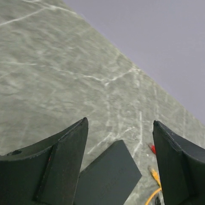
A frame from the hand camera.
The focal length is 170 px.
end effector to the switch @ (106,176) axial ... 1.3 cm
the switch @ (106,176) left-right relation to gripper ... left
